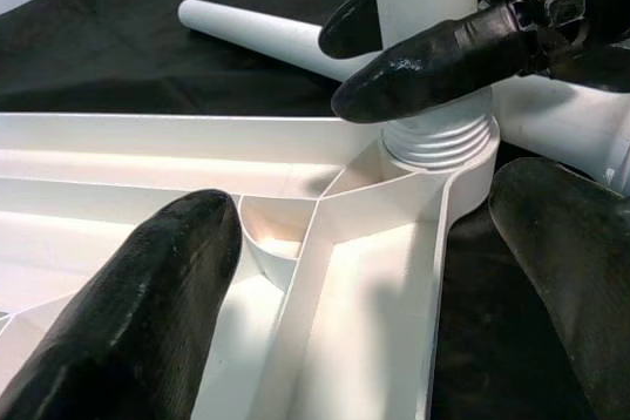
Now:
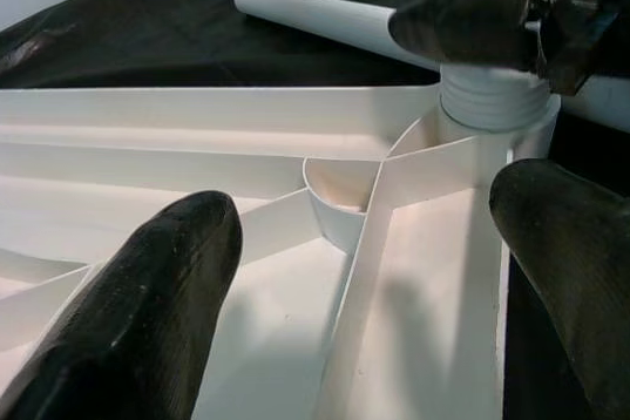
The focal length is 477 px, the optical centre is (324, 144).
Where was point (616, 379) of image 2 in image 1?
on the gripper
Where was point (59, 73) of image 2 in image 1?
[0, 88]
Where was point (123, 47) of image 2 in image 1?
[68, 60]
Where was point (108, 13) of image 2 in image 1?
[52, 24]
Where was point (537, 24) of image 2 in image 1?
moved
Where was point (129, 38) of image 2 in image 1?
[74, 50]
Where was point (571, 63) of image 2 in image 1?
moved
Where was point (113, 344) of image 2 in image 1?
on the gripper
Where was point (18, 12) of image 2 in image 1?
out of view
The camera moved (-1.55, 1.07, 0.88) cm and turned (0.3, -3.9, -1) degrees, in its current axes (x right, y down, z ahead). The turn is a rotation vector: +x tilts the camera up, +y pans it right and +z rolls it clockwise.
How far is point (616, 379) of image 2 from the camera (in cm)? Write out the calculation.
Match in image 1: it moves with the camera, so can't triangulate
Depth ~ 6.7 cm
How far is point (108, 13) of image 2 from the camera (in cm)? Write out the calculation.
Match in image 1: (52, 24)
Lens distortion: small
Without the rotation = (52, 24) rotated by (-0.3, 3.9, 1) degrees = (96, 27)
Parallax in y = 27 - 13 = 14 px
Pixels from centre = 27 - 144 = -117 px
Depth = (focal length * move down - pixels from centre * move ahead) / parallax = (477 * 1.07 - (-117) * 0.88) / 14 = (510.39 - (-102.96)) / 14 = 613.35 / 14 = 43.8 cm
